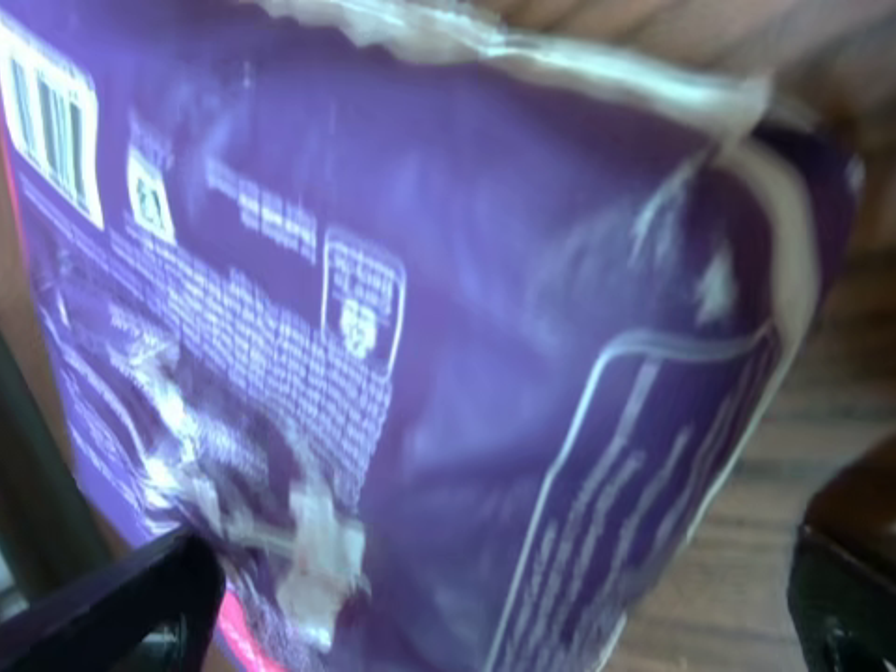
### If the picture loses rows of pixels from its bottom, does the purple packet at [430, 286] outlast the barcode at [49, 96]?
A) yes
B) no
B)

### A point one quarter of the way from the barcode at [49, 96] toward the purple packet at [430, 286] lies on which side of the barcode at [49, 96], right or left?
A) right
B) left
A)

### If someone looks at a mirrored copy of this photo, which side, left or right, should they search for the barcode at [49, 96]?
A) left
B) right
B)

